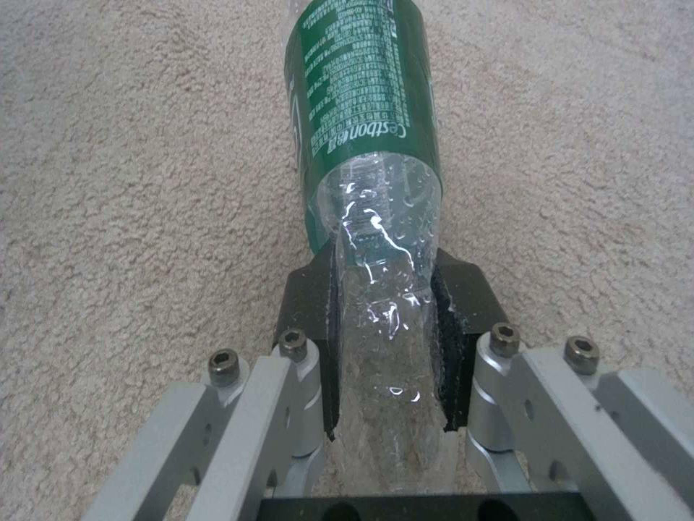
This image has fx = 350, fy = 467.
> I want to know how far the surface at (339, 28) is from the camera. Round it. Use a full sentence.
The camera is separated from the surface at (339, 28) by 12 centimetres.
> Do you think the surface at (105, 417) or the bottle seen at (369, 166) is closer to the camera? Use a full sentence.
Comparing the surface at (105, 417) with the bottle seen at (369, 166), the nearer to the camera is the bottle seen at (369, 166).
> Which would the camera see as farther away: the surface at (381, 37) or the surface at (180, 267)? Use a full sentence.
Of the surface at (381, 37) and the surface at (180, 267), the one farther from the camera is the surface at (180, 267).
> How far is the surface at (59, 22) from me, looking through this camera? Round it. Use a full sentence.
The photo places the surface at (59, 22) at a depth of 21 centimetres.
